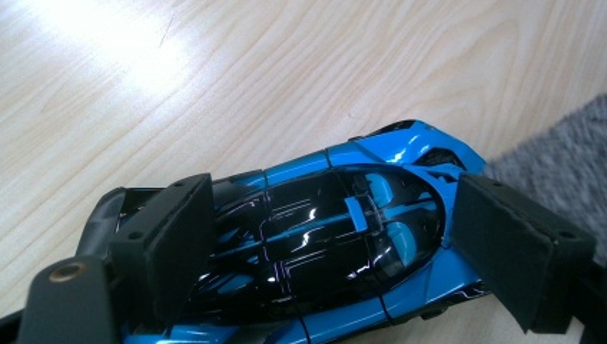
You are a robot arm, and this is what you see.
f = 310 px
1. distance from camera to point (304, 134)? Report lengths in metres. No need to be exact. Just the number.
0.15
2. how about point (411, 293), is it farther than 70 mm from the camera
Yes.
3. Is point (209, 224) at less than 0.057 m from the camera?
No.
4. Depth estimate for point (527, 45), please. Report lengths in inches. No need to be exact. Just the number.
7
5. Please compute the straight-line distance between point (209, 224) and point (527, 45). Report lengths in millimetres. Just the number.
187
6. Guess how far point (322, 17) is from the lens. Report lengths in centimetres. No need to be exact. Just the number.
19
